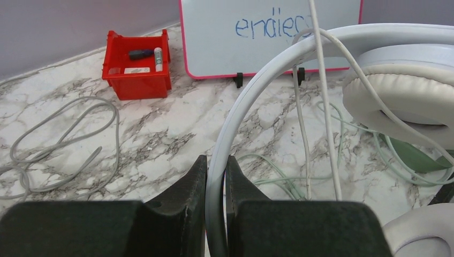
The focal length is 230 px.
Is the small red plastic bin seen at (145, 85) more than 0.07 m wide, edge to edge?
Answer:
yes
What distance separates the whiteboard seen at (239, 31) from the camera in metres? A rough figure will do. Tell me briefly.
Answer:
Looks like 0.51 m.
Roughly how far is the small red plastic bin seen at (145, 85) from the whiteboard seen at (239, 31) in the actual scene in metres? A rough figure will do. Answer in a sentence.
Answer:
I'd say 0.23 m.
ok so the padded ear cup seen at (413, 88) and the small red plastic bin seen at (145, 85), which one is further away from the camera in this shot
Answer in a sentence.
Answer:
The more distant is the small red plastic bin.
